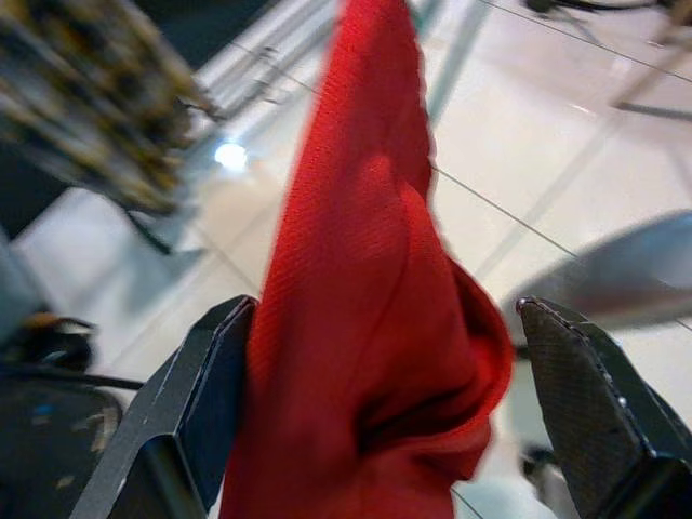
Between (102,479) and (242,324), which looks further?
(242,324)

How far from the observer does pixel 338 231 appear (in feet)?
0.280

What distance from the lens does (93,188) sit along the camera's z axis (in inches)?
37.75

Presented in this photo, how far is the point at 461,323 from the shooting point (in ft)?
0.463

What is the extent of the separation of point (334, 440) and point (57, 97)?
1068 mm

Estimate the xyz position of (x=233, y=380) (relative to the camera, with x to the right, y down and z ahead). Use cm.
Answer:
(-2.2, 2.3, 8.3)

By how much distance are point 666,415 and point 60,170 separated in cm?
106.4

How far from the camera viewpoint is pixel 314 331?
0.288 ft

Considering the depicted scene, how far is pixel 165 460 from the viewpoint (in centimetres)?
6.6

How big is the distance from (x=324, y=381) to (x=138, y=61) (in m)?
1.243

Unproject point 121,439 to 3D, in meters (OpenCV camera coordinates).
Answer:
(-0.034, 0.027, 0.065)

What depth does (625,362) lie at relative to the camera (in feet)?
0.254

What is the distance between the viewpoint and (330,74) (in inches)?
3.39

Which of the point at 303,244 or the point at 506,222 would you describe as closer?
the point at 303,244

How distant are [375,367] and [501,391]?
7.0 centimetres

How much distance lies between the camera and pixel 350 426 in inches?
4.52

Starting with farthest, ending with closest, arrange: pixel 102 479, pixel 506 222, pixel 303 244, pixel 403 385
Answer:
1. pixel 506 222
2. pixel 403 385
3. pixel 303 244
4. pixel 102 479

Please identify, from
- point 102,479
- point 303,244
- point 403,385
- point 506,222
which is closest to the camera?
point 102,479

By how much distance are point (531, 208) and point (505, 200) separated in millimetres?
63

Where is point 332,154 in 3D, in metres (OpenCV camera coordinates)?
(-0.003, -0.020, 0.083)

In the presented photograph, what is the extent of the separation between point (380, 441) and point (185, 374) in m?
0.086

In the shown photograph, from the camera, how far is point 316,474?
10.1cm

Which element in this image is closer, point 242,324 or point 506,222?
point 242,324
